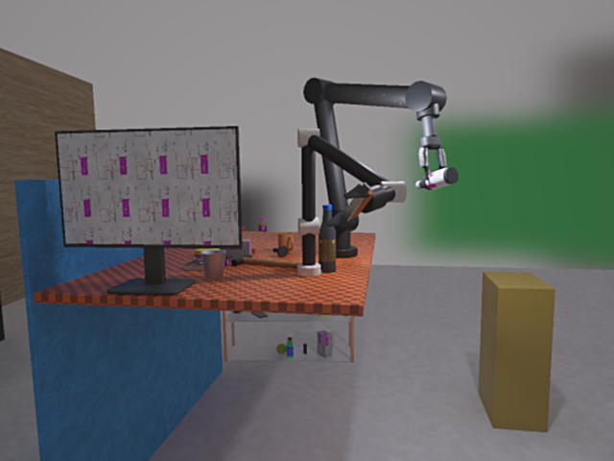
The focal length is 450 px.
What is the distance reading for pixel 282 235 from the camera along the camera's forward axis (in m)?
1.910

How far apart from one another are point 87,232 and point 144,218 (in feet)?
0.626

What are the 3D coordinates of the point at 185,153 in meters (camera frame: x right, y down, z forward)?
(-0.349, -0.222, 1.289)

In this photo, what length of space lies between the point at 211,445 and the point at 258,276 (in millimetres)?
1053

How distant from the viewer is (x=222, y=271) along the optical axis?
1.478m

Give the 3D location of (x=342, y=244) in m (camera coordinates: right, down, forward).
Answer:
(0.146, 0.056, 1.817)

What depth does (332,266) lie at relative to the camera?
1534mm

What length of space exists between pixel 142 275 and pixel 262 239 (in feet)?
2.918

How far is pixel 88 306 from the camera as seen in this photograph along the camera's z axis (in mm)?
1562

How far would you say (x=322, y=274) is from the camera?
1.518 m

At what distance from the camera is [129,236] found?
4.413 feet

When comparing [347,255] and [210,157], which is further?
[347,255]

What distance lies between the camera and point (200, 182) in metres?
1.293

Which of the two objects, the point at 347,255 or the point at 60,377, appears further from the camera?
the point at 347,255

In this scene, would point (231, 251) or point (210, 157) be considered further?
point (231, 251)

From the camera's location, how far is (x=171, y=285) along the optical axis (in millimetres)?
1343

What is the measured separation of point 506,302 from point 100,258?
175.8 centimetres
